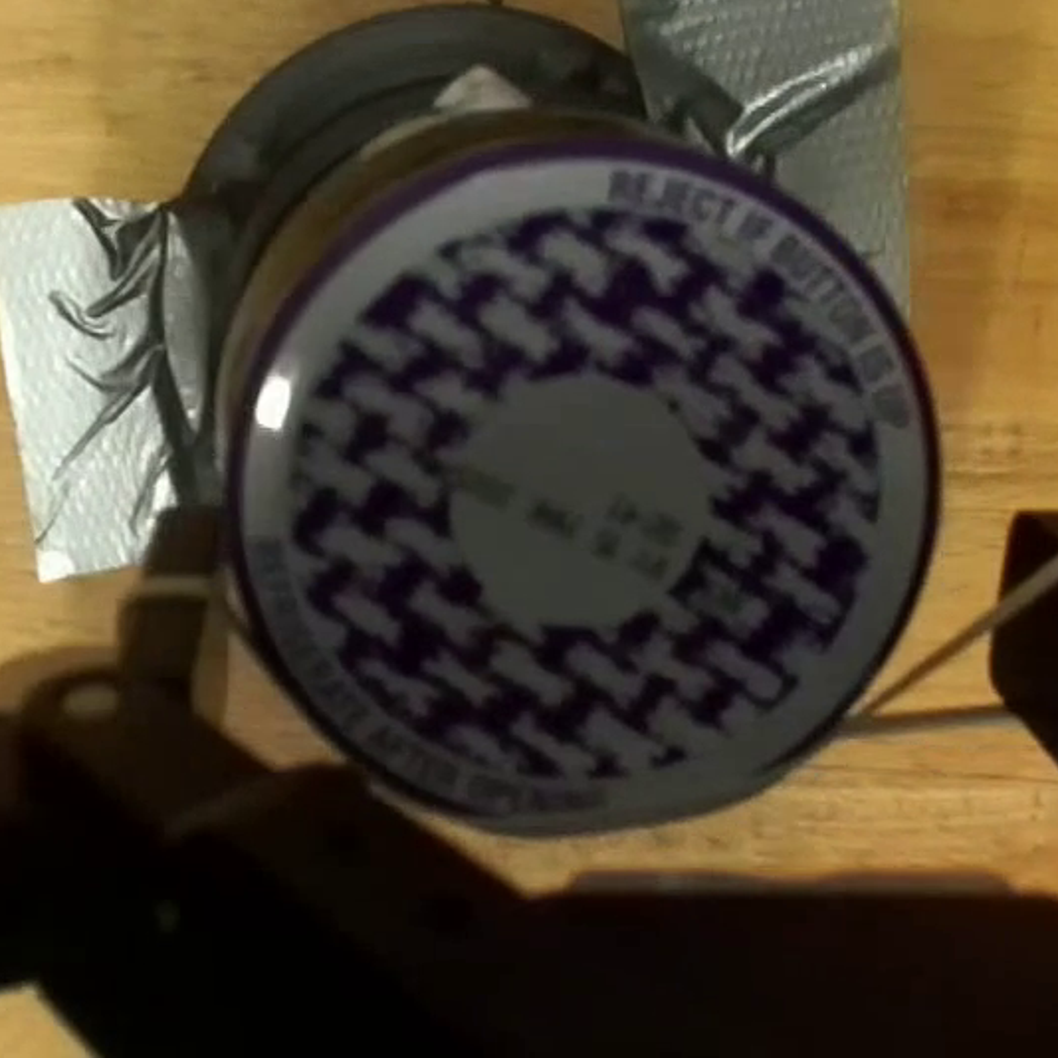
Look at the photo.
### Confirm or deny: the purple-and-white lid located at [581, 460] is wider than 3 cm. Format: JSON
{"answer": true}

